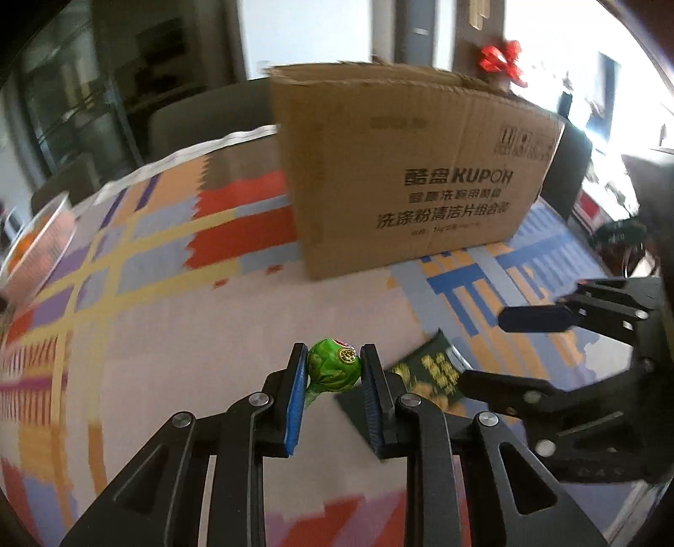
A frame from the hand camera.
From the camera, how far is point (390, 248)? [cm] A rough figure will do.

20

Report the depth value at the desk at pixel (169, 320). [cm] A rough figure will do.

19

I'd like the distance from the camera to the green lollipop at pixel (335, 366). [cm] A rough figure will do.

10

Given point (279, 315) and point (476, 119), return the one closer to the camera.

point (476, 119)

